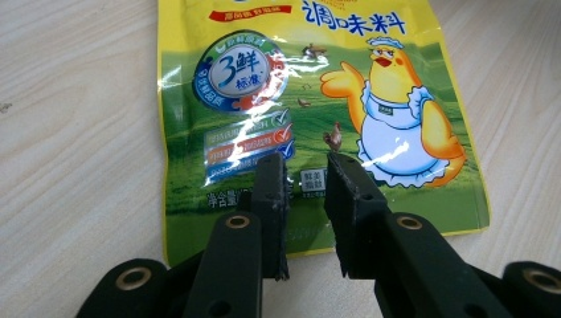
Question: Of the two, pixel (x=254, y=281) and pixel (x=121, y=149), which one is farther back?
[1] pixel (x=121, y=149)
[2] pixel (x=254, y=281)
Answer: 1

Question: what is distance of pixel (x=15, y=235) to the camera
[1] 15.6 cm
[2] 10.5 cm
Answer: 2

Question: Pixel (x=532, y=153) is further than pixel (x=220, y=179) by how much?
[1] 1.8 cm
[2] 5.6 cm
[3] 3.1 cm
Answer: 2

